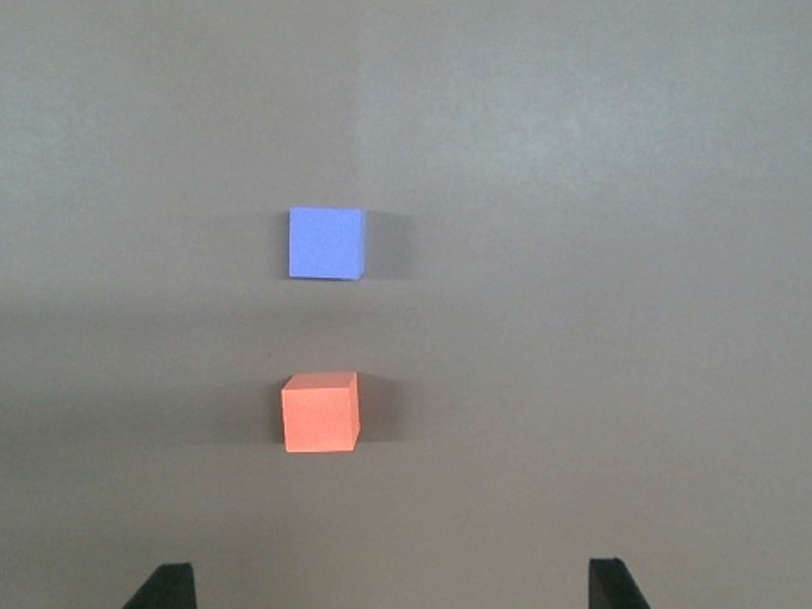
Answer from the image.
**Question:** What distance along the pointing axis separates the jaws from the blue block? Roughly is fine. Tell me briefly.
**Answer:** Around 43 centimeters forward.

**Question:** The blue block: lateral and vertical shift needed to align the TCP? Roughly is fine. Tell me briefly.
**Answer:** Move 8 centimeters left and 9 centimeters up to align with the blue block.

